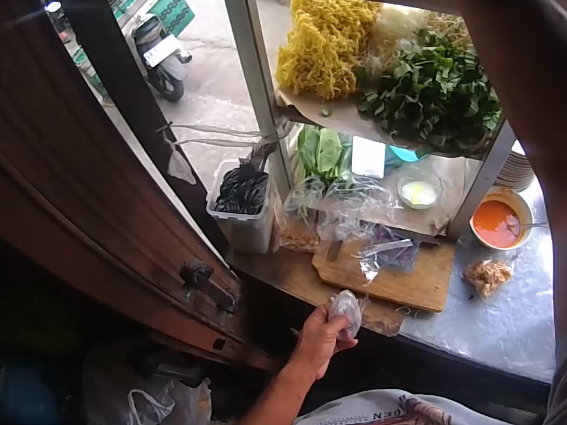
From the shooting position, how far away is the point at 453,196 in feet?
2.38

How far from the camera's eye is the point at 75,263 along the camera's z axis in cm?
22.0

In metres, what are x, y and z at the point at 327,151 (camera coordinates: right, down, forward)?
(0.095, -0.130, 0.759)

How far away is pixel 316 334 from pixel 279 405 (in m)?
0.13

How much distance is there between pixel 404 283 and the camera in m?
0.67

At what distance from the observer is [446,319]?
2.102 ft

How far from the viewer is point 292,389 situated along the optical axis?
0.48 metres

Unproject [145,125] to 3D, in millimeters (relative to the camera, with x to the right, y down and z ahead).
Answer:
(-190, -112, 456)

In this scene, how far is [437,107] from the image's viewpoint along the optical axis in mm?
465

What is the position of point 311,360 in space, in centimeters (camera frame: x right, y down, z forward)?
(3.6, 21.9, 49.4)

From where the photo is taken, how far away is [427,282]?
2.172 feet

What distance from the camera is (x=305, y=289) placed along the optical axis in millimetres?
715

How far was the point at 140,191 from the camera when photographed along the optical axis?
41.1cm
